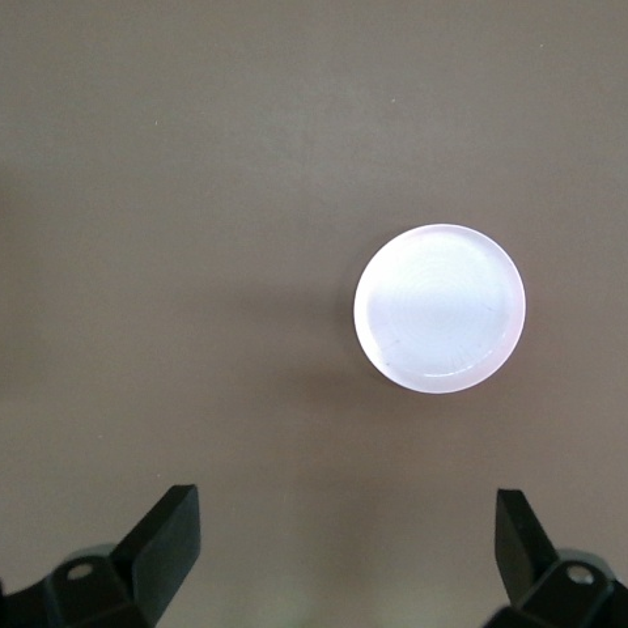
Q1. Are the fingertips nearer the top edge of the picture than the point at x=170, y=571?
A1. Yes.

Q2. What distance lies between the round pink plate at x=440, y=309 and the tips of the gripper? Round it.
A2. 41 cm.

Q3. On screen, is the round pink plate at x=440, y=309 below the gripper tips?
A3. No.

